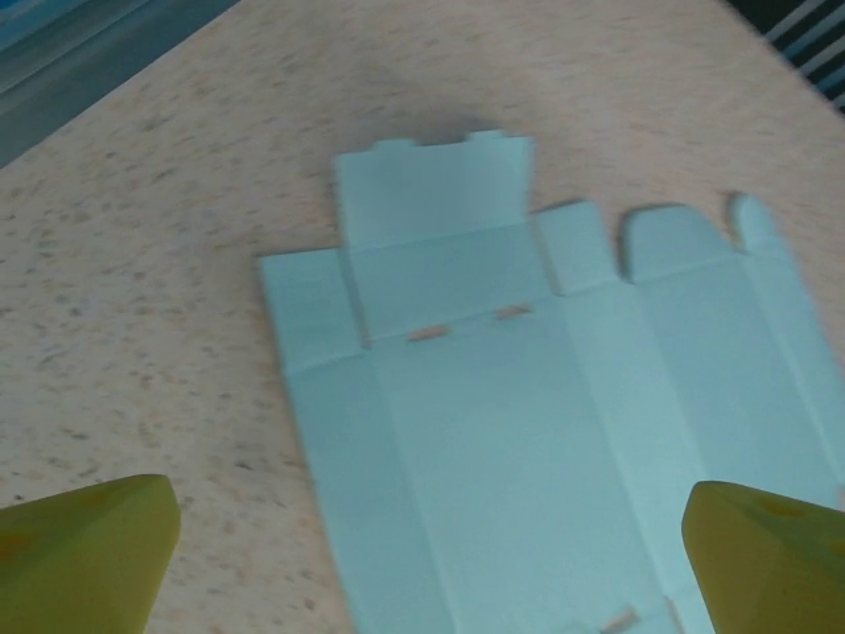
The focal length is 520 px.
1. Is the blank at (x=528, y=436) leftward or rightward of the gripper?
Right.
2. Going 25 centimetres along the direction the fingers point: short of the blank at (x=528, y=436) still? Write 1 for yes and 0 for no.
0
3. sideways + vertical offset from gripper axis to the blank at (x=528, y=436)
Right by 4.4 centimetres, then down by 8.0 centimetres.
